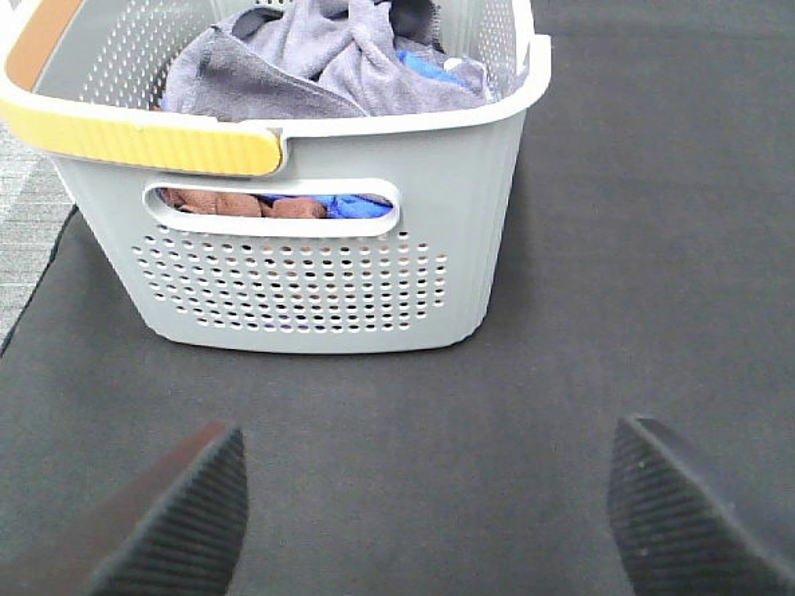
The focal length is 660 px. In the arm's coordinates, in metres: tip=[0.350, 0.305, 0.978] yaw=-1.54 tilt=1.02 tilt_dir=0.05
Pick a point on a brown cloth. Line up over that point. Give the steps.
Brown cloth: pixel (216, 204)
Where the gripper would land: below the image
Gap right in the image ≈ -0.136 m
Gap up in the image ≈ 0.263 m
Image right, in the arm's axes = (cos(yaw), sin(yaw)) = (cos(-1.54), sin(-1.54)) = (0.031, -1.000)
Image up, in the arm's axes = (-sin(yaw), cos(yaw)) = (1.000, 0.031)
Move = gap right × image right + gap up × image up = -0.136 × (0.031, -1.000) + 0.263 × (1.000, 0.031) = (0.259, 0.144) m
Target = tip + move = (0.350, 0.305) + (0.259, 0.144) = (0.609, 0.449) m
Distance to move = √(0.259² + 0.144²) = 0.296 m
Lined up already (within 0.02 m)? 0.296 ≥ 0.02, so no
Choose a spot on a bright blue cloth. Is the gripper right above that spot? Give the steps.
Bright blue cloth: pixel (337, 204)
Where the gripper would land: below the image
Gap right in the image ≈ -0.057 m
Gap up in the image ≈ 0.261 m
Image right, in the arm's axes = (cos(yaw), sin(yaw)) = (cos(-1.54), sin(-1.54)) = (0.031, -1.000)
Image up, in the arm's axes = (-sin(yaw), cos(yaw)) = (1.000, 0.031)
Move = gap right × image right + gap up × image up = -0.057 × (0.031, -1.000) + 0.261 × (1.000, 0.031) = (0.259, 0.065) m
Target = tip + move = (0.350, 0.305) + (0.259, 0.065) = (0.609, 0.370) m
Distance to move = √(0.259² + 0.065²) = 0.267 m
Lined up (within 0.02 m)? 0.267 ≥ 0.02, so no
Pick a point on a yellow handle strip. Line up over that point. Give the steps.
Yellow handle strip: pixel (149, 141)
Where the gripper would land: below the image
Gap right in the image ≈ -0.115 m
Gap up in the image ≈ 0.171 m
Image right, in the arm's axes = (cos(yaw), sin(yaw)) = (cos(-1.54), sin(-1.54)) = (0.031, -1.000)
Image up, in the arm's axes = (-sin(yaw), cos(yaw)) = (1.000, 0.031)
Move = gap right × image right + gap up × image up = -0.115 × (0.031, -1.000) + 0.171 × (1.000, 0.031) = (0.167, 0.120) m
Target = tip + move = (0.350, 0.305) + (0.167, 0.120) = (0.517, 0.425) m
Distance to move = √(0.167² + 0.120²) = 0.206 m
Lined up already (within 0.02 m)? 0.206 ≥ 0.02, so no
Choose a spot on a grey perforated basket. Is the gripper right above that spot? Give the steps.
Grey perforated basket: pixel (323, 282)
Where the gripper would land: below the image
Gap right in the image ≈ -0.055 m
Gap up in the image ≈ 0.177 m
Image right, in the arm's axes = (cos(yaw), sin(yaw)) = (cos(-1.54), sin(-1.54)) = (0.031, -1.000)
Image up, in the arm's axes = (-sin(yaw), cos(yaw)) = (1.000, 0.031)
Move = gap right × image right + gap up × image up = -0.055 × (0.031, -1.000) + 0.177 × (1.000, 0.031) = (0.175, 0.060) m
Target = tip + move = (0.350, 0.305) + (0.175, 0.060) = (0.525, 0.365) m
Distance to move = √(0.175² + 0.060²) = 0.185 m
Lined up (within 0.02 m)? 0.185 ≥ 0.02, so no
